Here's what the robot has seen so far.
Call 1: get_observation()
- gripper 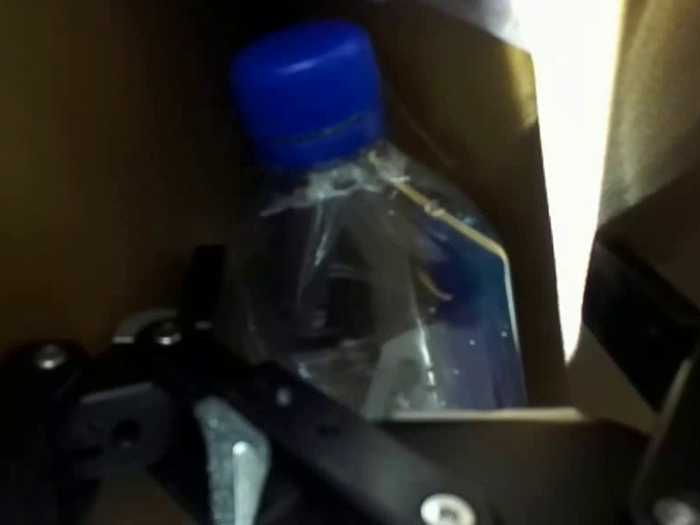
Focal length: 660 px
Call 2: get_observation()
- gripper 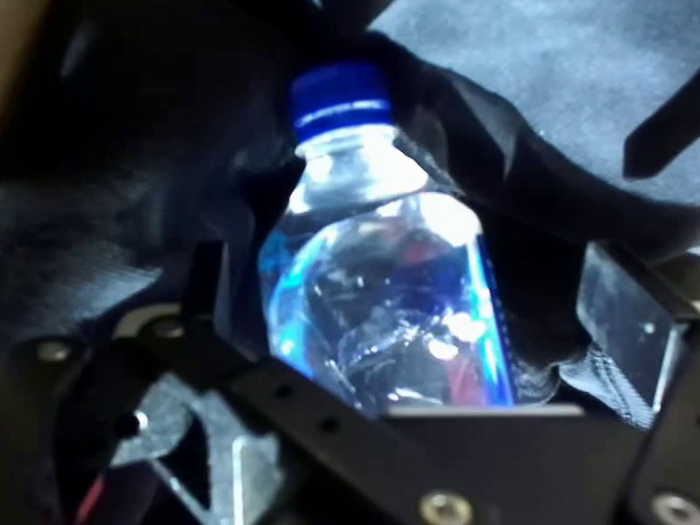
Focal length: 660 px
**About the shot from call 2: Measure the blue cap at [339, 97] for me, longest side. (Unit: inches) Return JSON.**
{"result_in": 1.1}

